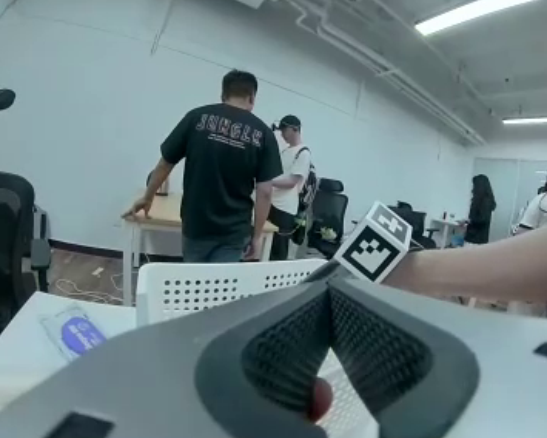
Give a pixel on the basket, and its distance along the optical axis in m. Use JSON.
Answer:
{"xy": [222, 286], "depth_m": 0.420}

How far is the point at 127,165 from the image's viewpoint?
7.087 ft

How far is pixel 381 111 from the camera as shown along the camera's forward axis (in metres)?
3.10

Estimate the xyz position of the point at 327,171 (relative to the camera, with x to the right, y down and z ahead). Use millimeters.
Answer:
(705, -614, 2990)

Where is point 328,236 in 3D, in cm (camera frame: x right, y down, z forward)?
(67.1, 23.2, 285.2)

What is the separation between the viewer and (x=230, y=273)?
0.42m

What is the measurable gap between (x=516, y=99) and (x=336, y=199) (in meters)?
4.63

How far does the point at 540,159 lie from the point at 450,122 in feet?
7.50

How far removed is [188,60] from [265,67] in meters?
0.86

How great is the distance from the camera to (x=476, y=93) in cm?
244.5

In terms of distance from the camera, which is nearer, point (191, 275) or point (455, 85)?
point (191, 275)

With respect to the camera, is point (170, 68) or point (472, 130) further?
point (472, 130)

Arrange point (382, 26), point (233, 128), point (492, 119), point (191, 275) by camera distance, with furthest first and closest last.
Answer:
1. point (492, 119)
2. point (382, 26)
3. point (233, 128)
4. point (191, 275)

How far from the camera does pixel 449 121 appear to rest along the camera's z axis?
10.842 feet

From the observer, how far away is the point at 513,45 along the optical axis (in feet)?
5.44

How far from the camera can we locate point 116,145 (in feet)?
6.79

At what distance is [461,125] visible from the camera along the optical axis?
3340 mm

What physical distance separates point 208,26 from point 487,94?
5207 millimetres
